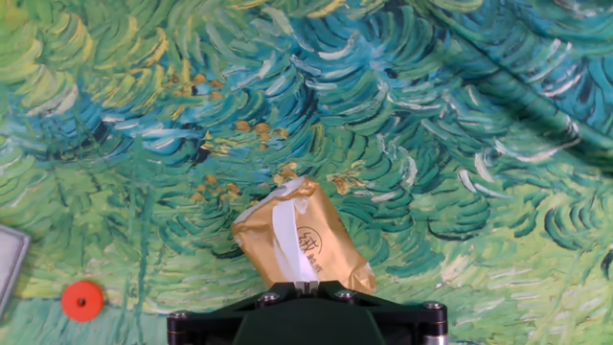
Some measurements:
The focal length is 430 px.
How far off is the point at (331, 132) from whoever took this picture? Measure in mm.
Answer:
463 mm
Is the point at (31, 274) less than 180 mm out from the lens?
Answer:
No
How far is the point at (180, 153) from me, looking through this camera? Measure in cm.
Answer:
45.4 cm
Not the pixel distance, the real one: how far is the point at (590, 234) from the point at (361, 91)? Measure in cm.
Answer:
29.6 cm
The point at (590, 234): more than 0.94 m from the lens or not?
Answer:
No
